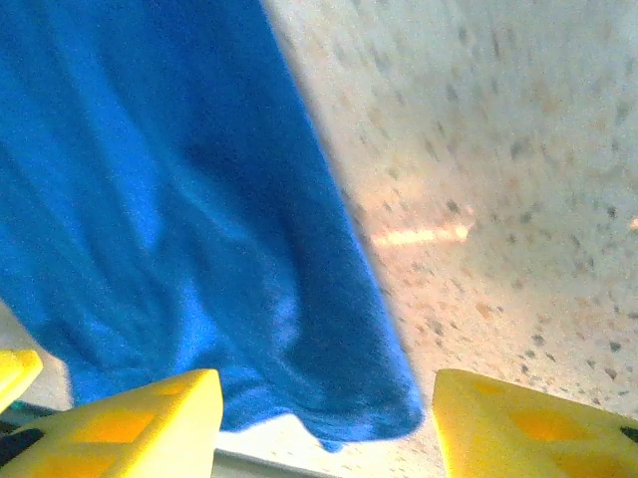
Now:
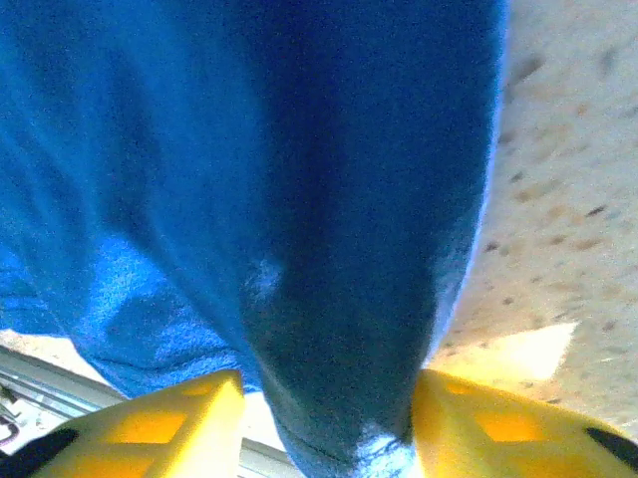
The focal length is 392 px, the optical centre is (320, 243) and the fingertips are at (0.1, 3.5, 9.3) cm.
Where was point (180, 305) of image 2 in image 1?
[233, 354]
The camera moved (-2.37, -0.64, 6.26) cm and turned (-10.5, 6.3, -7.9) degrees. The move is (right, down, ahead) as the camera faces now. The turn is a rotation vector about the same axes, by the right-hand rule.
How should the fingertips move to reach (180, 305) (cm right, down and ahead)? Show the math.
Same point in image 1: (233, 354)
Lens distortion: small
With the camera's turn undone = (233, 354) rotated by (10.5, -6.3, 7.9) degrees = (180, 266)
Disparity in y = 266 - 305 = -39 px
Pixels from centre = 266 - 243 = 23 px
Depth = (focal length · move down - pixels from centre · move ahead) / disparity = (392 · (-0.64) - 23 · 6.26) / (-39) = (-250.88 - 143.98) / (-39) = -394.86 / (-39) = 10.1 cm
Right of the camera = (x - centre x) · depth / focal length = (180 - 320) · 10.1 / 392 = -3.6 cm
Down from the camera = (y - centre y) · depth / focal length = (305 - 243) · 10.1 / 392 = 1.6 cm
From the fingertips = (right, down, depth) - fingertips = (-3.6, 1.6, 10.1) - (0.1, 3.5, 9.3) = (-3.7, -1.9, 0.8) cm
Between the fingers? no
